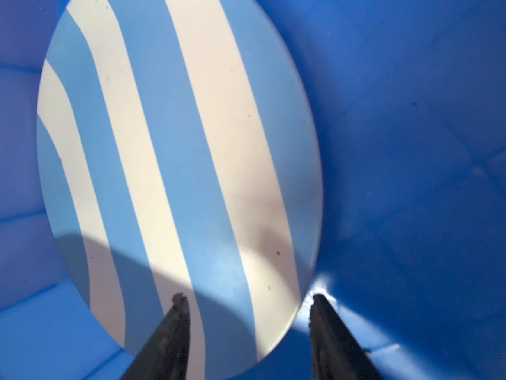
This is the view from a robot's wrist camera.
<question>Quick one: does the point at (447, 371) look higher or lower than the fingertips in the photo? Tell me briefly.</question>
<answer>In the photo, the point at (447, 371) appears lower than the fingertips.</answer>
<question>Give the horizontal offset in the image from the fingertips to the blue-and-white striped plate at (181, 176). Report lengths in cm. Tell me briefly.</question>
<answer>Maybe 3.2 cm left.</answer>
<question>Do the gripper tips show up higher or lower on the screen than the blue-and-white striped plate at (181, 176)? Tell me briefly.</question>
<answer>In the 2D image, the gripper tips appear lower than the blue-and-white striped plate at (181, 176).</answer>
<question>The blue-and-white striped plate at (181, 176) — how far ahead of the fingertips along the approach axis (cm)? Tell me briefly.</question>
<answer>Something like 4.8 cm.</answer>
